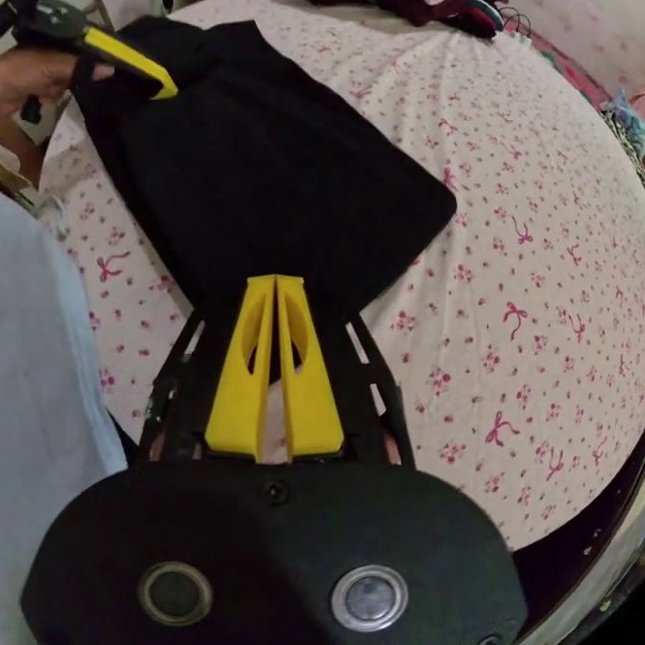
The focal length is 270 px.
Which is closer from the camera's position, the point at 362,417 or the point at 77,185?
the point at 362,417

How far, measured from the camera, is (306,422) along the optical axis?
69mm

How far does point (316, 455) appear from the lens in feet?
0.21

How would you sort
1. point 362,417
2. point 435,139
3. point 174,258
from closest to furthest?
point 362,417
point 174,258
point 435,139

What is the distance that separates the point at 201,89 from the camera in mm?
200

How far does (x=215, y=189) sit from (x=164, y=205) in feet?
0.14

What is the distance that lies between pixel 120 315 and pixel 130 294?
0.72 inches

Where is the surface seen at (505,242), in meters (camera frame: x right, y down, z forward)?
(0.173, -0.066, 0.219)

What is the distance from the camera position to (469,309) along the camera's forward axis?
19.9cm

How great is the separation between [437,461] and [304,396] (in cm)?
15.2

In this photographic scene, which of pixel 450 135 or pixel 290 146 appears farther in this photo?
pixel 450 135

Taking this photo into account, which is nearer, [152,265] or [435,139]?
[152,265]

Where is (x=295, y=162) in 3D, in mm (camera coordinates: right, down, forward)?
(-18, -125, 190)

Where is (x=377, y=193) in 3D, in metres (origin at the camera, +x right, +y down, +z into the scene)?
(0.045, -0.096, 0.193)

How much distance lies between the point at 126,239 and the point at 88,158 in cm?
14.6

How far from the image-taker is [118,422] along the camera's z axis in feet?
0.51

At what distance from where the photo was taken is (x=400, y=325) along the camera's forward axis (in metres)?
0.19

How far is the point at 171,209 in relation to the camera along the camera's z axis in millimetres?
175

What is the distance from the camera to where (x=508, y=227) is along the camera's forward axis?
224mm

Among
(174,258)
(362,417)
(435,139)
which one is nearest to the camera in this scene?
(362,417)

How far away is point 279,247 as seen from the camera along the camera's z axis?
0.18m

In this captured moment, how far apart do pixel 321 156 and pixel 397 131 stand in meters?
0.11

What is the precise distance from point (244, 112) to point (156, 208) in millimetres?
125
